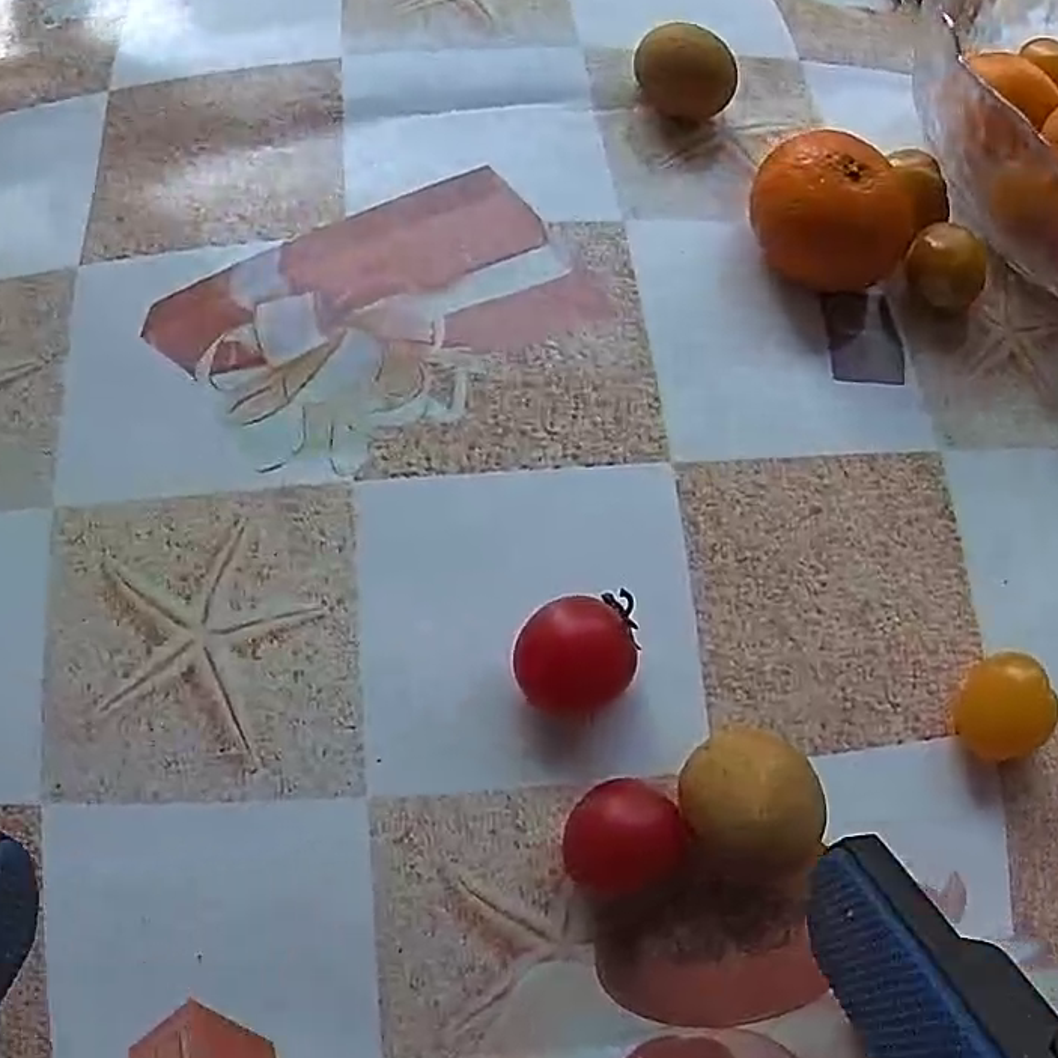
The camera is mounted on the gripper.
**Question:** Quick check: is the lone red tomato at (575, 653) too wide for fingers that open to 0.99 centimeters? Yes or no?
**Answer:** yes

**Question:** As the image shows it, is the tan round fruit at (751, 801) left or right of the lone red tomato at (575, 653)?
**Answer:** right

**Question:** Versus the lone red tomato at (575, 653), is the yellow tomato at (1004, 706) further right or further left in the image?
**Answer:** right

